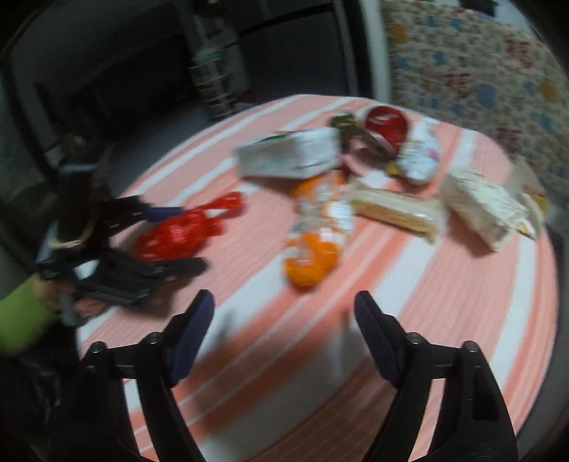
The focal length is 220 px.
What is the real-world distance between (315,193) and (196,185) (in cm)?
18.4

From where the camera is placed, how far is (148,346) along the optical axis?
63 millimetres

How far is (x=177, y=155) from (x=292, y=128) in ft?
0.735

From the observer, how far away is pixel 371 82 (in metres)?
0.692

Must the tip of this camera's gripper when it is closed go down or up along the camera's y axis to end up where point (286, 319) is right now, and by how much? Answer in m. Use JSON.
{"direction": "down", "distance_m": 0.020}

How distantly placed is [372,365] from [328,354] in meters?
0.028

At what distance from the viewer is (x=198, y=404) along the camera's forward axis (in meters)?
0.107

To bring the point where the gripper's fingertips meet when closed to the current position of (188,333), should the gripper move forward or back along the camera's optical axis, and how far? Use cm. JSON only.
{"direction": "back", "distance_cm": 5.1}

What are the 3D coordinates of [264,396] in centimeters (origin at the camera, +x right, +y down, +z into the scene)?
(-1.1, 9.9, 10.7)

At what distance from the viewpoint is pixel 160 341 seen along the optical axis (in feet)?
0.221

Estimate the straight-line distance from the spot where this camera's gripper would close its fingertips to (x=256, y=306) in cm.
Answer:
3.2

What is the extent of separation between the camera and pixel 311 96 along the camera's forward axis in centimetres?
42.5

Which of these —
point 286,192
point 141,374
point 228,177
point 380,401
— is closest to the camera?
point 141,374

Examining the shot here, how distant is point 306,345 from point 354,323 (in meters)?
0.033

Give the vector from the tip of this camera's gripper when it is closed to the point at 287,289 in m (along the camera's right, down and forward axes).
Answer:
(0.002, 0.002, 0.024)

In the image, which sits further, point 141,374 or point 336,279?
point 336,279

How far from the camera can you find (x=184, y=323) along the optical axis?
0.263 ft

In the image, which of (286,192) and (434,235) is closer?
(434,235)

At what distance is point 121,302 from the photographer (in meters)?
0.124

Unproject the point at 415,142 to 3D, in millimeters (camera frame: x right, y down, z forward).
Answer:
(135, -94, 180)

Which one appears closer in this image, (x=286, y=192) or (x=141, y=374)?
(x=141, y=374)

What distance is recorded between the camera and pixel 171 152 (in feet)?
1.279

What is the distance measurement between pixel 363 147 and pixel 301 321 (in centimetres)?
22.2

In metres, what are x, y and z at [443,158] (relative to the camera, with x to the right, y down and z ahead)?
(0.198, -0.094, 0.205)

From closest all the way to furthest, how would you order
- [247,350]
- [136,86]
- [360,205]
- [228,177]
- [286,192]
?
[247,350] → [360,205] → [286,192] → [228,177] → [136,86]

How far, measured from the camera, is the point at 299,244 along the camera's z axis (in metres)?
0.140

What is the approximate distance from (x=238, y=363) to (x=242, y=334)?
0.82 inches
